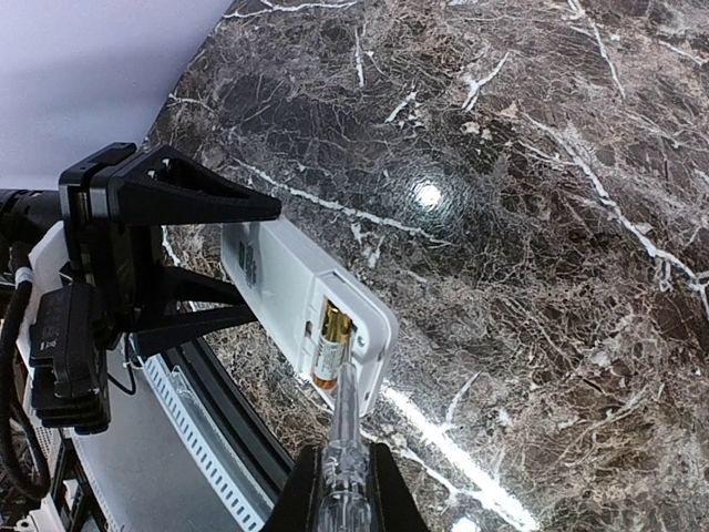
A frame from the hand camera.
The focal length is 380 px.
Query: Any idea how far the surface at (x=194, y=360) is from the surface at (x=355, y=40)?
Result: About 15.9 inches
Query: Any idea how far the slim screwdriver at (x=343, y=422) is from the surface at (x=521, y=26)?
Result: About 13.7 inches
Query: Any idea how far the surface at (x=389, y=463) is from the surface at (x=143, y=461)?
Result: About 21.0 inches
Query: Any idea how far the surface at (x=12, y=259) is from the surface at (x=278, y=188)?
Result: About 11.2 inches
